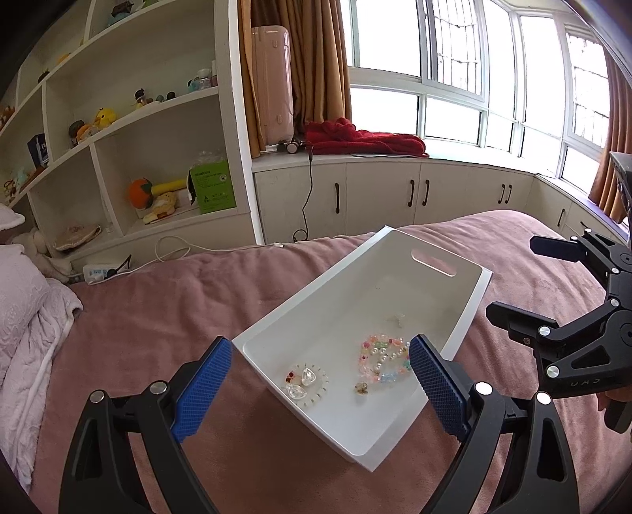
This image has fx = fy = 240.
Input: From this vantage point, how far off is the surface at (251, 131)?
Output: 777 millimeters
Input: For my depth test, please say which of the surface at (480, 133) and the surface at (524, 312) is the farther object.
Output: the surface at (480, 133)
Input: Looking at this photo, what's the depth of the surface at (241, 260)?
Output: 481 millimeters
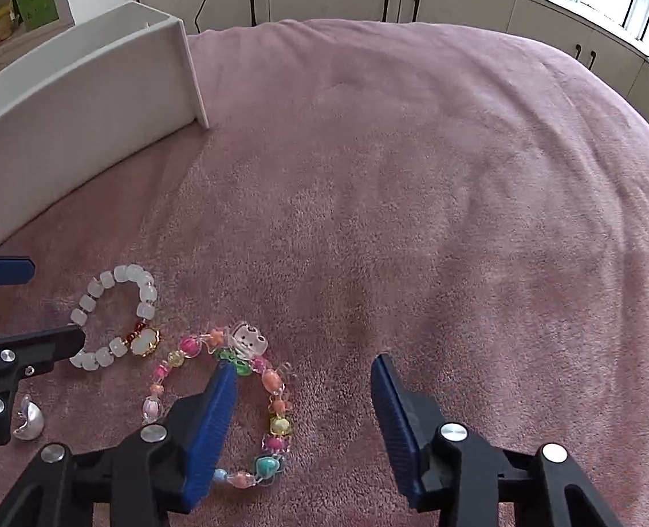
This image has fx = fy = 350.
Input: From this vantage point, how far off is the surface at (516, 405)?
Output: 142 millimeters
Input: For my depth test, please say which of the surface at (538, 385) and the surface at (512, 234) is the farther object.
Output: the surface at (512, 234)
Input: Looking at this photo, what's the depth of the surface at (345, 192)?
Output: 218 millimeters
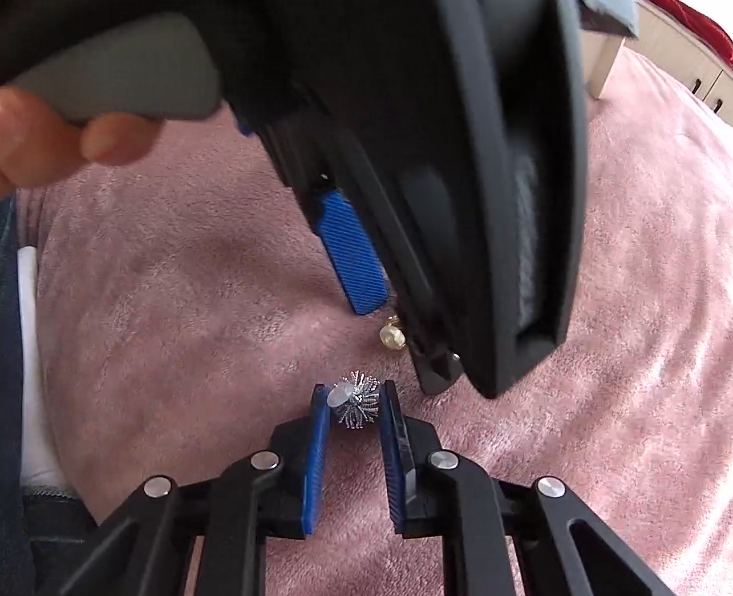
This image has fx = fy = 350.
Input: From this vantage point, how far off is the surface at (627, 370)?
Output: 126 millimeters
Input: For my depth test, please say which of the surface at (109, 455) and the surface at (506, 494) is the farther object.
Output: the surface at (109, 455)
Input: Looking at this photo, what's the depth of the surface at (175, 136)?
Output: 184 millimeters
